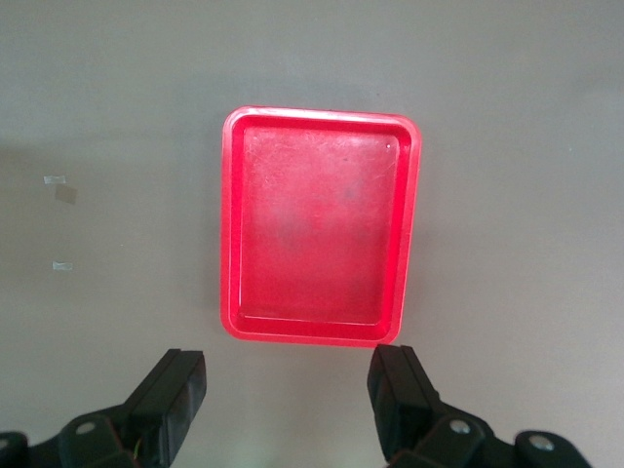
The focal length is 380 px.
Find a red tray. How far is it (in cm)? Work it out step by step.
Pixel: (319, 182)
Edges: (309, 342), (323, 111)
Size in the image = √((323 − 309)² + (342 − 111)²) = 231 px
Real size ≈ 32.9 cm
Distance from the camera = focal length × real size ÷ size in the image = 380 × 32.9 ÷ 231 = 54.1 cm
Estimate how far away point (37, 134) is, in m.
0.532
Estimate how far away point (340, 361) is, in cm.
59.1
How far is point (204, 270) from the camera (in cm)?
56.7
